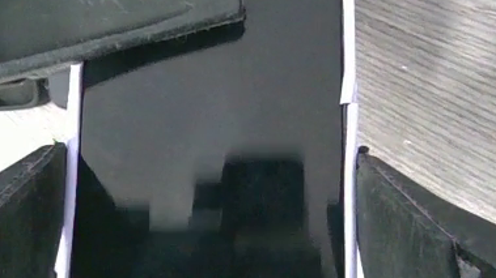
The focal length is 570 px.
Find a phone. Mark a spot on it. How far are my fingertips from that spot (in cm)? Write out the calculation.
Where the fingertips would meet: pixel (208, 163), depth ~ 14.9 cm
Phone: pixel (207, 251), depth ~ 14.2 cm
Forward = object depth - fingertip depth = 14.2 - 14.9 = -0.7 cm
Right of the fingertips ~ 0.0 cm
Down from the fingertips ~ 2.1 cm
Total distance = sqrt(forward**2 + right**2 + down**2) = sqrt((-0.7)**2 + 0.0**2 + 2.1**2) = 2.2 cm
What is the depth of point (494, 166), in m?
0.160
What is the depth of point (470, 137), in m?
0.162
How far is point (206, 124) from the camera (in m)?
0.146
